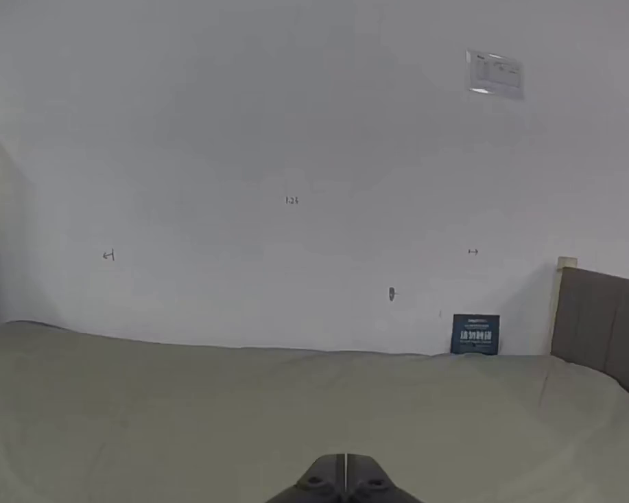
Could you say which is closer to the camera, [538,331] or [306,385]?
[306,385]

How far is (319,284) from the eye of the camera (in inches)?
48.86

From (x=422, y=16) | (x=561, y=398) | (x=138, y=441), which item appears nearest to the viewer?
(x=138, y=441)

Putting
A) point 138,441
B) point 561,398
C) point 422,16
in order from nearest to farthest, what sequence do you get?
1. point 138,441
2. point 561,398
3. point 422,16

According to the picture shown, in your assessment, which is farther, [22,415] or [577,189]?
[577,189]

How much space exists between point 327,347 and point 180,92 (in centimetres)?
99.2

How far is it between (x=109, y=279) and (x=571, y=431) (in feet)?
4.66

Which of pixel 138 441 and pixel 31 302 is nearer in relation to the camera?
pixel 138 441

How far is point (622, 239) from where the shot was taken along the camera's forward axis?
47.56 inches

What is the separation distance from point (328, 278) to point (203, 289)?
41.4 centimetres

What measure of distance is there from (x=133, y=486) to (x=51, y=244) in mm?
1140

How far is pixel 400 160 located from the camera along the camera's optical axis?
1.22 metres

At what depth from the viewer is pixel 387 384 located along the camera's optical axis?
900mm

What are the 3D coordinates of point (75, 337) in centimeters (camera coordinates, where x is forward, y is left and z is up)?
(111.6, 79.5, -26.3)

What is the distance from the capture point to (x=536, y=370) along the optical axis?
96.9 centimetres

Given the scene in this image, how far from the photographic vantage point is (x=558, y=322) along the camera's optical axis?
111.8 cm

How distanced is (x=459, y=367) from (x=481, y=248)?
1.394ft

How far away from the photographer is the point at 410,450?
60.0cm

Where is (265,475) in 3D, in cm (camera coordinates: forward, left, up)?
(52.5, 8.1, -33.8)

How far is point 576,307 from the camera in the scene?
40.25 inches

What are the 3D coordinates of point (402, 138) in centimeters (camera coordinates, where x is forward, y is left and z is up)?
(121.4, -27.8, 37.1)

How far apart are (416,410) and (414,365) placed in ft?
0.94

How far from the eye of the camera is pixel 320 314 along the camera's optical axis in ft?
4.09
